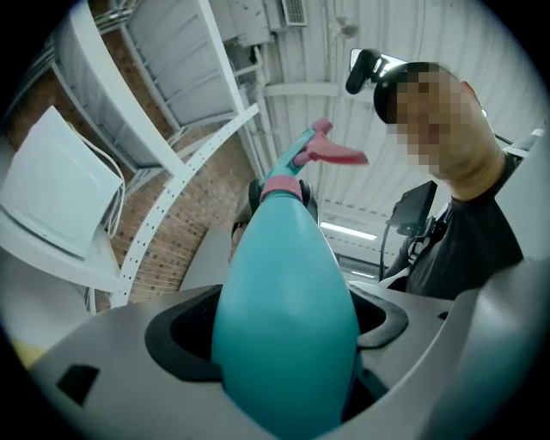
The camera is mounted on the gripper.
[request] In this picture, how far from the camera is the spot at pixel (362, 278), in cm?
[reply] Looks like 367.7 centimeters.
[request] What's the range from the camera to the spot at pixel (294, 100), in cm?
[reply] That's 117.8 centimeters.
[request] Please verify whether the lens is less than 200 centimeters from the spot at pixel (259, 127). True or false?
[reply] True.
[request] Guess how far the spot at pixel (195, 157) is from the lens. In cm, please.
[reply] 40.4 centimeters from the camera.
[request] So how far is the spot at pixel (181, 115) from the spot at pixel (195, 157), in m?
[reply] Approximately 0.648 meters.
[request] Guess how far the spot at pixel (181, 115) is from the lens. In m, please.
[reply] Maybe 0.624 meters.
